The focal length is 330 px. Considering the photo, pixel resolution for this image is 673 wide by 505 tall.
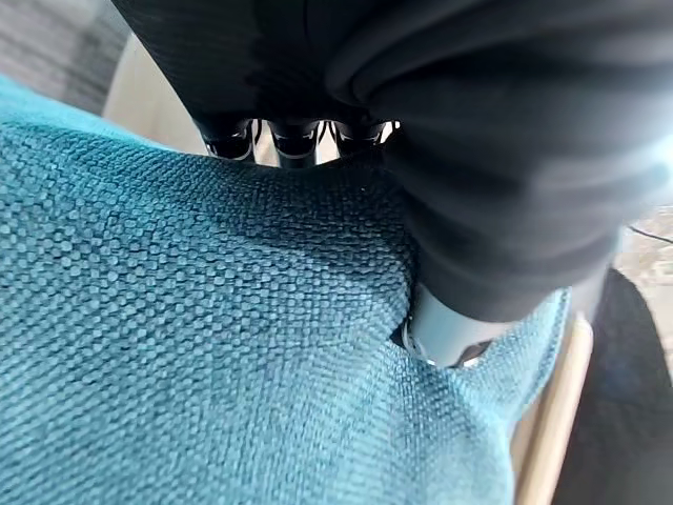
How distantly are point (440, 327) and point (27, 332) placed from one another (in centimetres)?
9.8

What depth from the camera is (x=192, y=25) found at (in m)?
0.069

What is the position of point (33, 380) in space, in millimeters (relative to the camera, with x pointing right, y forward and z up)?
(-72, 76, -25)

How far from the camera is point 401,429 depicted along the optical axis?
0.332 ft

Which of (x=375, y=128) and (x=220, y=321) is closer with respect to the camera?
(x=220, y=321)

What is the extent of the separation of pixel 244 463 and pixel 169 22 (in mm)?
104

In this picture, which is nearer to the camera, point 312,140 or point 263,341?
point 263,341

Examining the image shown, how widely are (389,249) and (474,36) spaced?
0.050 metres

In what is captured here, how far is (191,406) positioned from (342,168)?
2.95 inches

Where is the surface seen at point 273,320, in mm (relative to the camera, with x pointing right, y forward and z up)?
(-17, 78, -12)

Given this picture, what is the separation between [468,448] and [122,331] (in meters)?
0.106

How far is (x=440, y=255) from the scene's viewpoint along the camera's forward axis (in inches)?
2.87

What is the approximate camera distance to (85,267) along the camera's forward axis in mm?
75

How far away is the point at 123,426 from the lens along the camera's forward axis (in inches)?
3.15

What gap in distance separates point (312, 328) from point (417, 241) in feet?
0.109

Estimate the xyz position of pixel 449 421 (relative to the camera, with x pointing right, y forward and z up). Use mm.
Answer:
(33, 105, -48)

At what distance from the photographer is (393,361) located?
0.319 feet

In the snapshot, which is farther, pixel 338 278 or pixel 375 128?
pixel 375 128

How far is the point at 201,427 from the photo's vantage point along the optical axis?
83 mm

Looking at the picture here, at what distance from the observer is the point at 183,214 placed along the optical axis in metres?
0.079

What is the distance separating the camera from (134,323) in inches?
3.05
